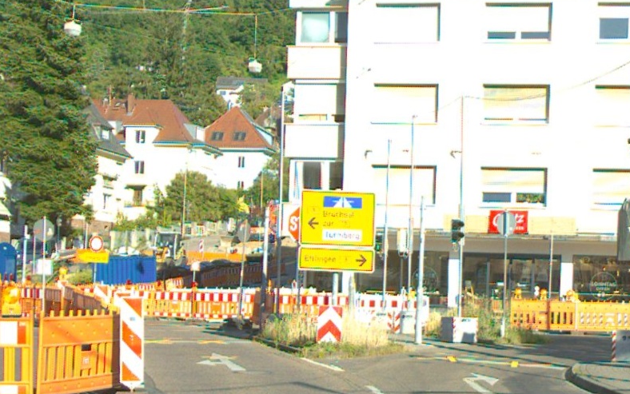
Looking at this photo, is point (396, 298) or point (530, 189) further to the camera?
point (530, 189)

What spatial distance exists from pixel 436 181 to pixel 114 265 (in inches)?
656

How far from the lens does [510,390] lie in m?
19.1

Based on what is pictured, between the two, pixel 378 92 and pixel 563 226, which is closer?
pixel 563 226

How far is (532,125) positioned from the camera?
4855 centimetres

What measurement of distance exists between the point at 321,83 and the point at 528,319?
553 inches

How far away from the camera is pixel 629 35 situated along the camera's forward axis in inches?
1900

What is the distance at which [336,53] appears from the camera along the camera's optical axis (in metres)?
51.0

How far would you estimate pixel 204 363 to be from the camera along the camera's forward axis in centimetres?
2383

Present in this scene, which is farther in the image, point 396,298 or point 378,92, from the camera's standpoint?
point 378,92

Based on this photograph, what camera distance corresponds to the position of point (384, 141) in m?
49.8

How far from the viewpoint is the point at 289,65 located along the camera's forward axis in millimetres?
51426

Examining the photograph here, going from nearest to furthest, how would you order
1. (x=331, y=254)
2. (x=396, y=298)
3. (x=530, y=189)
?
(x=331, y=254)
(x=396, y=298)
(x=530, y=189)

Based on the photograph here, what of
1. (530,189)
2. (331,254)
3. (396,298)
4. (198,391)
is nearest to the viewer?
(198,391)

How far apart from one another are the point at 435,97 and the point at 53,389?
117 ft

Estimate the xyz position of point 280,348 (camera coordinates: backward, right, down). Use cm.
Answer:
(-2883, -78, 322)

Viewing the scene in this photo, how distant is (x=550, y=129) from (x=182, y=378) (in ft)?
100

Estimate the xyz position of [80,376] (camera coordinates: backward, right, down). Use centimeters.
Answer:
(-1590, -287, 209)

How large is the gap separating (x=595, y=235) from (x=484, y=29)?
876 centimetres

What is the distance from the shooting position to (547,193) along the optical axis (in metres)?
48.4

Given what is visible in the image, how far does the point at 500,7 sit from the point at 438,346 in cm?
2215

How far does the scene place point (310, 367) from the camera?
74.2 feet

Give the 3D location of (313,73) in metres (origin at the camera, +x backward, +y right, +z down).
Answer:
(-51.21, -0.07, -4.61)
